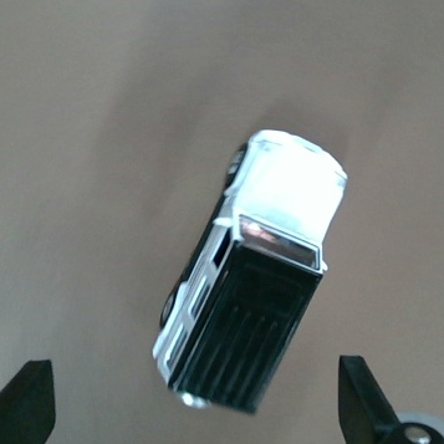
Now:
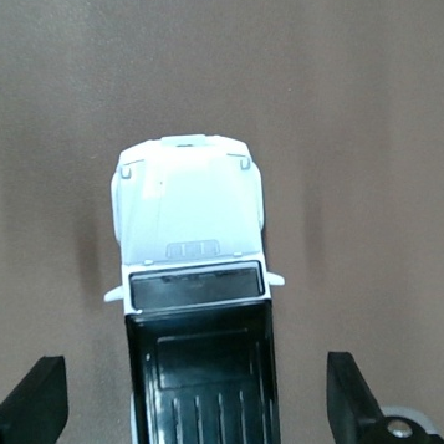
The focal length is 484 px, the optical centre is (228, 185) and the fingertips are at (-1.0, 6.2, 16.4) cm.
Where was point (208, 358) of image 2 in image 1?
[269, 291]
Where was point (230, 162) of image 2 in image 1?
[332, 176]
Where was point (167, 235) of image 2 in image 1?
[272, 202]
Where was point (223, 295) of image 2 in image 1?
[293, 257]
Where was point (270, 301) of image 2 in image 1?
[321, 276]
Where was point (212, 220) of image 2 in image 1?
[302, 207]
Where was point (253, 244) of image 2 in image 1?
[319, 235]
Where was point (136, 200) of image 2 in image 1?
[264, 169]
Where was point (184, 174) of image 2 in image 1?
[302, 168]
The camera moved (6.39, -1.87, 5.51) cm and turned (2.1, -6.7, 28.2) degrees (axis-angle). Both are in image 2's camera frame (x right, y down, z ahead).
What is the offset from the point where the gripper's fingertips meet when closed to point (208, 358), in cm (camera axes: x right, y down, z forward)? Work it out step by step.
In image 1: (269, 291)
Lens distortion: small
Without the rotation = (269, 291) rotated by (-2.1, 6.7, -28.2) degrees = (377, 265)
Parallax in x = 377 - 208 = 169 px
Pixels from centre = 377 - 228 = 149 px
Depth = (focal length × move right - pixels from centre × move ahead) / parallax = (484 × 6.39 - 149 × 5.51) / 169 = (3092.76 - 820.99) / 169 = 2271.77 / 169 = 13.4 cm
Right of the camera = (x - centre x) × depth / focal length = (208 - 228) × 13.4 / 484 = -0.6 cm
Down from the camera = (y - centre y) × depth / focal length = (358 - 185) × 13.4 / 484 = 4.8 cm
From the fingertips = (right, down, depth) - fingertips = (-0.6, 4.8, 13.4) - (-1.0, 6.2, 16.4) = (0.4, -1.4, -3.0) cm
If I closed now, would that point be between the fingertips? maybe
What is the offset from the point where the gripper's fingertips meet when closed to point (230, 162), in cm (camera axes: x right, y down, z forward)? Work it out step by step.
In image 1: (332, 176)
Lens distortion: small
Without the rotation = (332, 176) rotated by (-2.1, 6.7, -28.2) degrees = (377, 130)
Parallax in x = 377 - 230 = 147 px
Pixels from centre = 377 - 228 = 149 px
Depth = (focal length × move right - pixels from centre × move ahead) / parallax = (484 × 6.39 - 149 × 5.51) / 147 = (3092.76 - 820.99) / 147 = 2271.77 / 147 = 15.5 cm
Right of the camera = (x - centre x) × depth / focal length = (230 - 228) × 15.5 / 484 = 0.1 cm
Down from the camera = (y - centre y) × depth / focal length = (162 - 185) × 15.5 / 484 = -0.7 cm
From the fingertips = (right, down, depth) - fingertips = (0.1, -0.7, 15.5) - (-1.0, 6.2, 16.4) = (1.1, -6.9, -0.9) cm
If I closed now, would that point be between the fingertips? no
